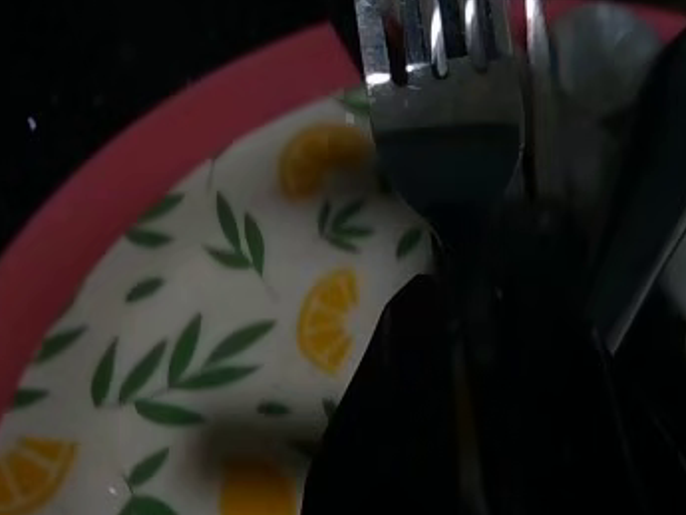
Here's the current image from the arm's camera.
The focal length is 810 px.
the fork located at 446,134 range from camera (centimeters) = 12.7
3D dist the fork located at 446,134 to the spot at pixel 94,207 (centimeters) = 7.9
range to the spot at pixel 120,8 (centimeters) = 21.0
the spot at pixel 209,106 distance from lens (centimeters) = 17.3
